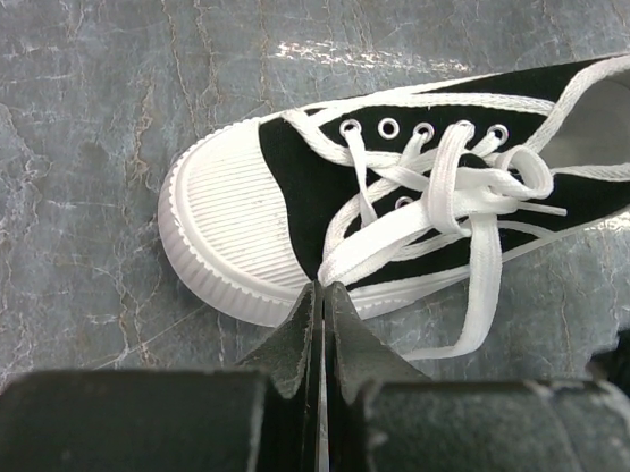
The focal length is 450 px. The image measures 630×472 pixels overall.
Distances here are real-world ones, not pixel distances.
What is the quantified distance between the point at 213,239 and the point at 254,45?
118 mm

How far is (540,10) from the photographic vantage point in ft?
0.86

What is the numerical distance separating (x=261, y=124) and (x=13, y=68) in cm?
12.8

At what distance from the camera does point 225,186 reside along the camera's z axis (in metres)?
0.17

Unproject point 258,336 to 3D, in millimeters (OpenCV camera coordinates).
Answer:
(-26, 46, 206)

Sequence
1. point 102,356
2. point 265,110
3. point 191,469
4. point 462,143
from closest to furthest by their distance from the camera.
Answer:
point 191,469, point 462,143, point 102,356, point 265,110

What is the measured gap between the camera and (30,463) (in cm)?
3.1

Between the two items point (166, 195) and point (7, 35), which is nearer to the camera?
point (166, 195)

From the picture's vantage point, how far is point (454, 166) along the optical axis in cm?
15.6

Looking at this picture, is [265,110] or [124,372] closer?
[124,372]

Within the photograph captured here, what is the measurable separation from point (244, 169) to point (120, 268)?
0.08 meters

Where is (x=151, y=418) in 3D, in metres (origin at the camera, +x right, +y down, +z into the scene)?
(-0.012, 0.013, 0.033)

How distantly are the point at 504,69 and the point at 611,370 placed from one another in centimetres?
17.7

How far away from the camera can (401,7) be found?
249 millimetres

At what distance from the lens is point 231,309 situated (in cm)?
18.0

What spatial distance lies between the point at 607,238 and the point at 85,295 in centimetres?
27.0

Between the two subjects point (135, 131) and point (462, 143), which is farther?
point (135, 131)

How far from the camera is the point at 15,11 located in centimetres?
21.7

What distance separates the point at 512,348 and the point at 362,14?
0.644ft

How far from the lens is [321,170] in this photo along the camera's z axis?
0.18 metres

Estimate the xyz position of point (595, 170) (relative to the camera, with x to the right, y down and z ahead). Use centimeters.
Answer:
(10.9, -2.5, 16.8)

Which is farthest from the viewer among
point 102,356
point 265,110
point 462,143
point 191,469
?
point 265,110

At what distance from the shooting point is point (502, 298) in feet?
0.74
